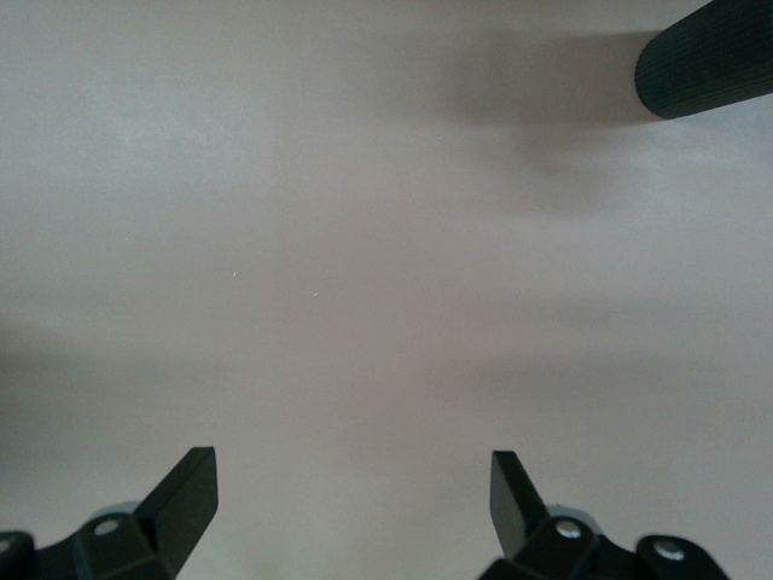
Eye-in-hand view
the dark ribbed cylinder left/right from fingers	Right 287 millimeters
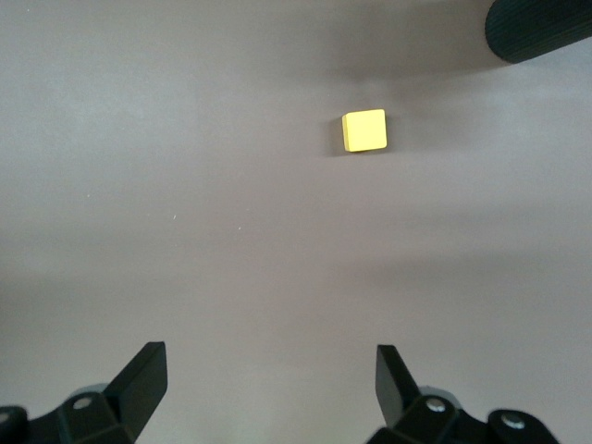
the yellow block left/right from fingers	Right 100 millimeters
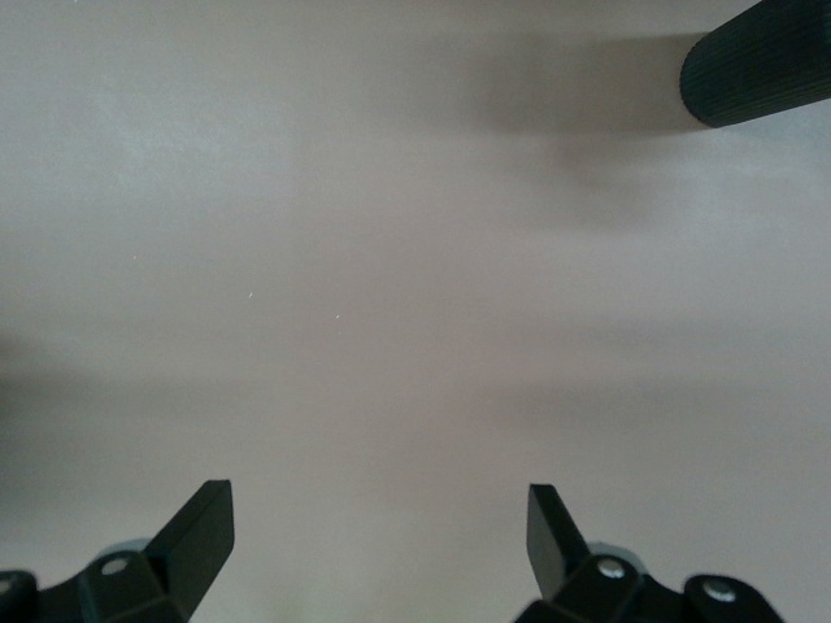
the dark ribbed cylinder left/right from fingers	Right 284 millimeters
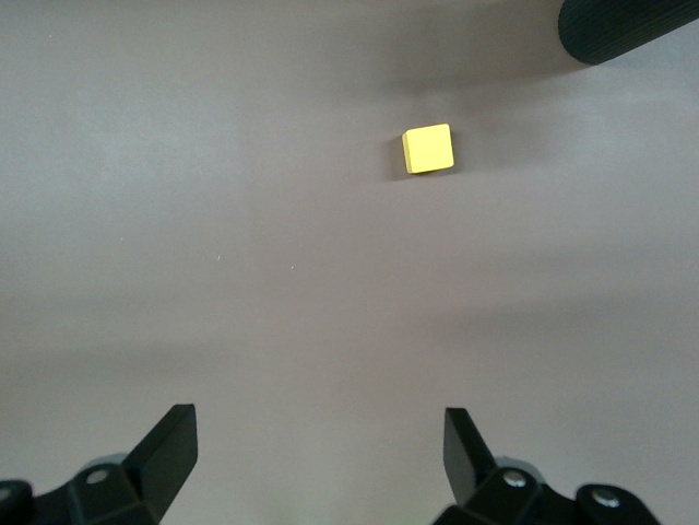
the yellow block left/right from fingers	Right 100 millimeters
